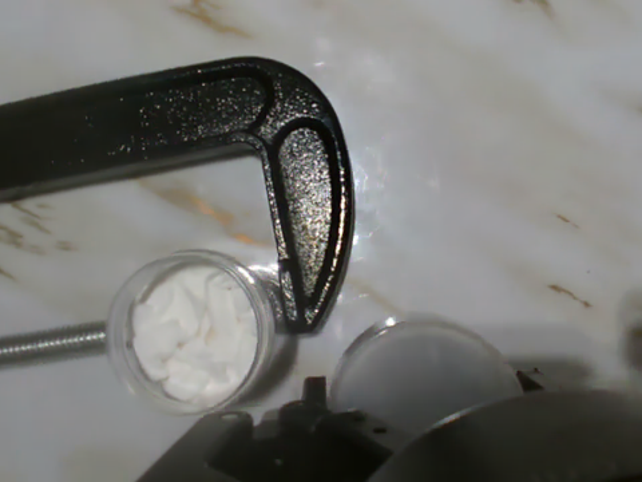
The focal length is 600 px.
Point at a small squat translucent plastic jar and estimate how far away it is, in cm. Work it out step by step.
Pixel: (266, 307)
Edges: (195, 251), (195, 414)
Size in pixels = 414 - 251 = 163 px
Physical size ≈ 6.7 cm
Distance from the camera = focal length * physical size / size in pixels = 600 * 6.7 / 163 = 24.7 cm
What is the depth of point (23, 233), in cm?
31.8
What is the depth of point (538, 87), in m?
0.301
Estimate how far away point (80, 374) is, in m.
0.311
